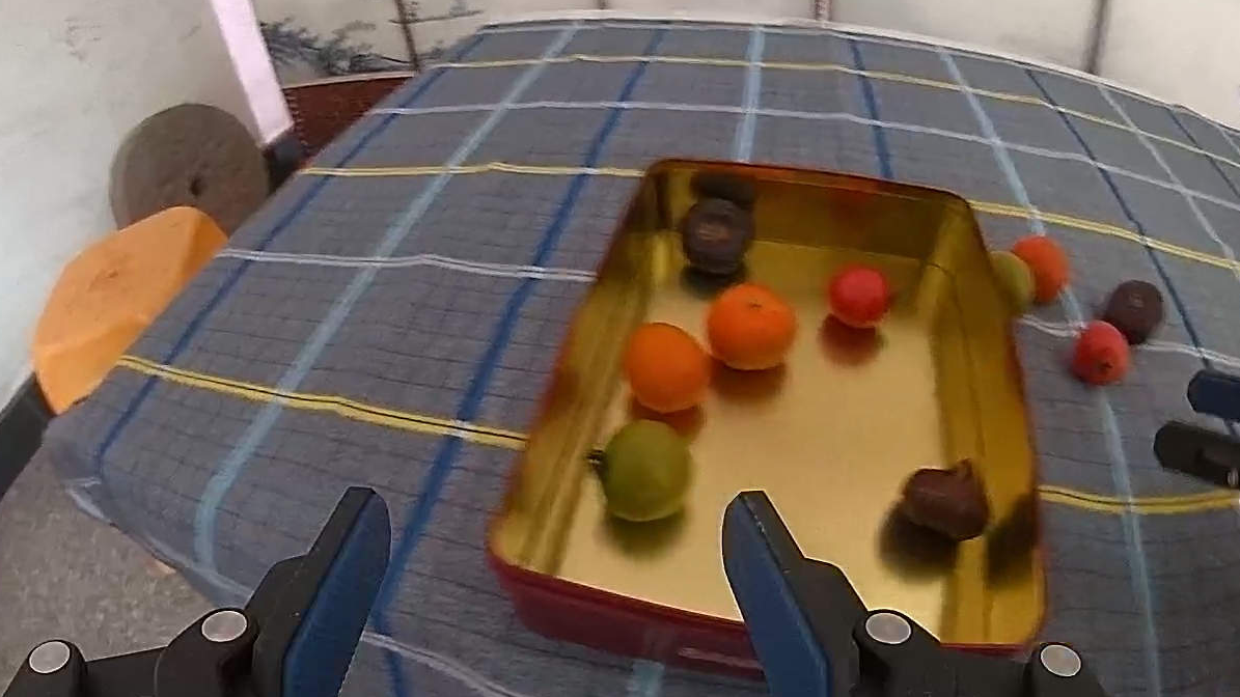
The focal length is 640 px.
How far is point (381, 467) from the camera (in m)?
0.270
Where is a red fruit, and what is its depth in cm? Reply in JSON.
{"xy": [1100, 357], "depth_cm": 22.2}
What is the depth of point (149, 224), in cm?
84.4
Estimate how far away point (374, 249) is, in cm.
39.5
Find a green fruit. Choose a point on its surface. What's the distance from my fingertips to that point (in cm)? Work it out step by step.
Where the fingertips would meet: at (550, 497), depth ≈ 13.1 cm
Green fruit: at (644, 470), depth ≈ 21.6 cm
Ahead = object depth - fingertip depth = 21.6 - 13.1 = 8.5 cm
Right of the fingertips ≈ 3.2 cm
Down from the fingertips ≈ 1.3 cm
Straight-line distance = √(ahead² + right² + down²) = √(8.5² + 3.2² + 1.3²) = 9.2 cm
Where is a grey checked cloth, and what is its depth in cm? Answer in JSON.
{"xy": [385, 315], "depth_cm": 34.3}
